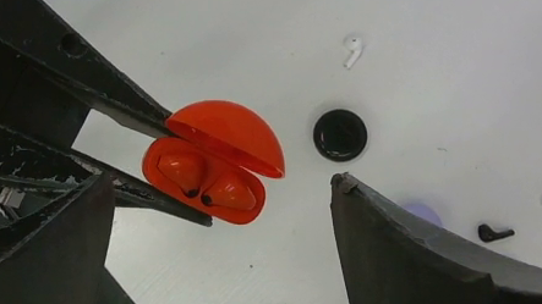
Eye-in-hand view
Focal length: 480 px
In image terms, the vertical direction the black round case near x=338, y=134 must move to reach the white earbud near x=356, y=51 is up.
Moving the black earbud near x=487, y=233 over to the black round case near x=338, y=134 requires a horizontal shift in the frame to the left.
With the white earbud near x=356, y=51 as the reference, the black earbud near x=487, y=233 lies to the right in the picture.
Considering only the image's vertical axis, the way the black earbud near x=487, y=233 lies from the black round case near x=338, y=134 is down.
